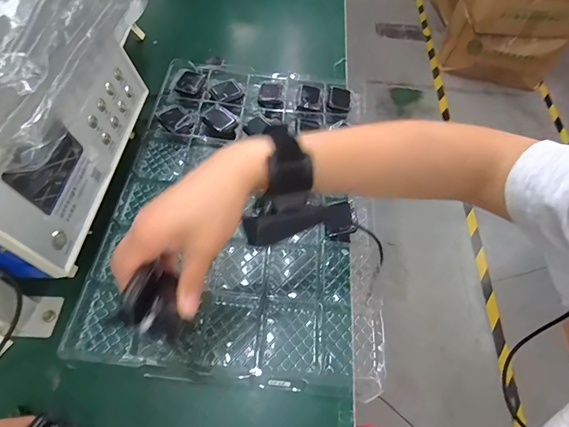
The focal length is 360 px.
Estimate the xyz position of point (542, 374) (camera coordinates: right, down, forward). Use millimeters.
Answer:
(789, 496, 1105)

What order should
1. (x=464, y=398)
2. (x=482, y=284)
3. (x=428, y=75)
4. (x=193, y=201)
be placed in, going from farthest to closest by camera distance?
(x=428, y=75) > (x=482, y=284) > (x=464, y=398) > (x=193, y=201)

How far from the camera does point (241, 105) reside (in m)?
0.524

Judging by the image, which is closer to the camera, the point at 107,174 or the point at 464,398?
the point at 107,174

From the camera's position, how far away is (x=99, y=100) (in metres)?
0.377

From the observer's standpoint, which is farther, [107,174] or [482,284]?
[482,284]

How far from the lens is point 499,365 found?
1.059 m

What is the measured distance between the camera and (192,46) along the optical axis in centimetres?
108.0

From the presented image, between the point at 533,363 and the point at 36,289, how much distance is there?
132.4 cm

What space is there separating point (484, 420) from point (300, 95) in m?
1.035

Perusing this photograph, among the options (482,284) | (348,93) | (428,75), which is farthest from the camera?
(428,75)

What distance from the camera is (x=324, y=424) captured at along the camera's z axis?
0.310 m

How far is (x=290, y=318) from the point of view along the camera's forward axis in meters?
0.364

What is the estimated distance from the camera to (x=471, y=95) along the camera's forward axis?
1766 mm

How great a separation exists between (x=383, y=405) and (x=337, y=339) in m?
0.719

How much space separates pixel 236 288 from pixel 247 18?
0.792 metres

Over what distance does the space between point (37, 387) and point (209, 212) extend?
0.802 feet

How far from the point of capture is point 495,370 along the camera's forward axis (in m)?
1.044

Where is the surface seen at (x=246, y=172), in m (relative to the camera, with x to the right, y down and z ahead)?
(-0.028, -0.029, 0.256)

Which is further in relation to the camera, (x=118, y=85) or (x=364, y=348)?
(x=118, y=85)

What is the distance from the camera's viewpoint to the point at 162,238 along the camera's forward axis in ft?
0.818

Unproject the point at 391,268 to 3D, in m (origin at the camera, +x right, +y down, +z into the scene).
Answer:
(0.360, 0.187, 1.222)

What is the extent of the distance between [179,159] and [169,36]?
800 millimetres
